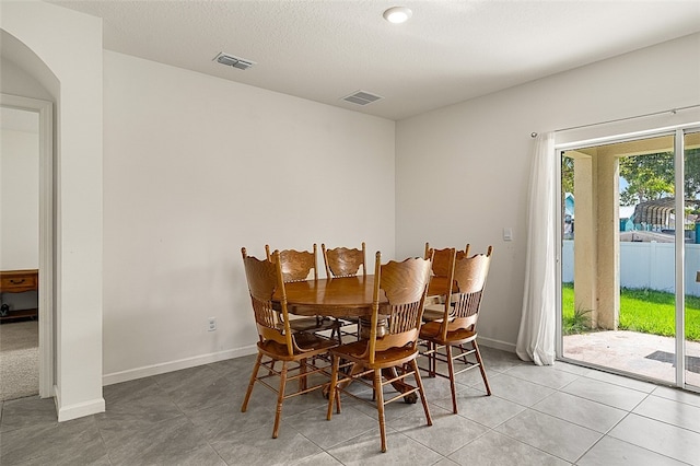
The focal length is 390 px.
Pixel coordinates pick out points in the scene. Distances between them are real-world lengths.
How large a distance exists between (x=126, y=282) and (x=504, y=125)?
3.92 meters

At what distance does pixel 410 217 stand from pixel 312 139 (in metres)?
1.62

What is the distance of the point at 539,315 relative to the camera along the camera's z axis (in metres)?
3.61

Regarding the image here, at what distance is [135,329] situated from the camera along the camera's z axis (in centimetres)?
326

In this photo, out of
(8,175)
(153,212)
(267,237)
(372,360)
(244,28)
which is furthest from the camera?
(8,175)

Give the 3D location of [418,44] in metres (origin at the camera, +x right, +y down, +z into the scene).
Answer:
(0.54, -1.50, 3.09)

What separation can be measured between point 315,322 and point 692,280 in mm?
2963

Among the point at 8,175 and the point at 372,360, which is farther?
the point at 8,175

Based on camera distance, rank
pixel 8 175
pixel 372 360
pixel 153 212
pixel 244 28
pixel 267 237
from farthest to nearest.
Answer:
pixel 8 175
pixel 267 237
pixel 153 212
pixel 244 28
pixel 372 360

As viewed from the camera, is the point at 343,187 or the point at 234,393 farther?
the point at 343,187

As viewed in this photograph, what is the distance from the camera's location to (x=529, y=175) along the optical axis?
152 inches

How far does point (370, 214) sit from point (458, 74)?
1992 millimetres

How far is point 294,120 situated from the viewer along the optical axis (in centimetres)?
430

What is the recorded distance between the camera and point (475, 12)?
2.63 meters

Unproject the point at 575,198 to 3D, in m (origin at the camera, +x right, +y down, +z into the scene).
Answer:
(2.17, -0.33, 3.73)

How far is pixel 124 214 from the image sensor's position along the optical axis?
3.23 metres

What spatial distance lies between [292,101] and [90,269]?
264 cm

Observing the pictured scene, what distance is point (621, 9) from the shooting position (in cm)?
256

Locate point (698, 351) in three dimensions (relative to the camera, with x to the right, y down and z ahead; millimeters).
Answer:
(2666, 908, 2973)

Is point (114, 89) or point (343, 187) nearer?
point (114, 89)

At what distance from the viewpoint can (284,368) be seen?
2.35 m

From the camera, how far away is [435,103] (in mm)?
4566

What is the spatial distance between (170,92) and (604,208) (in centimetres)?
407
